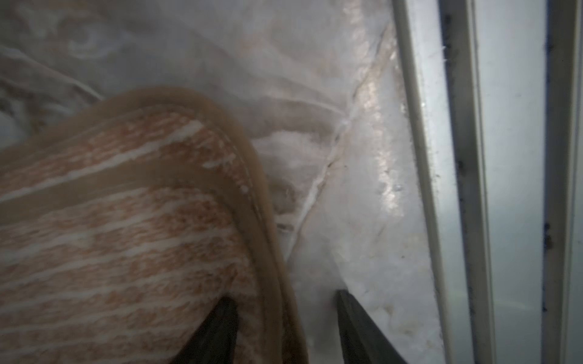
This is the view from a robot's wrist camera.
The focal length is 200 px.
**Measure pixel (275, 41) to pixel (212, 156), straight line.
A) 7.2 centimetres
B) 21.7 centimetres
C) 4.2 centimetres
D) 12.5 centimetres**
C

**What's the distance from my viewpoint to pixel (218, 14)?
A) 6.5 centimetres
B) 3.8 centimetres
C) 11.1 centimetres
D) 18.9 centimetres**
A

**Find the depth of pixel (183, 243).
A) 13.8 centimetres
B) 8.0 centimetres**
B

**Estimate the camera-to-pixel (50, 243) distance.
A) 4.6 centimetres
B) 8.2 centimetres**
B

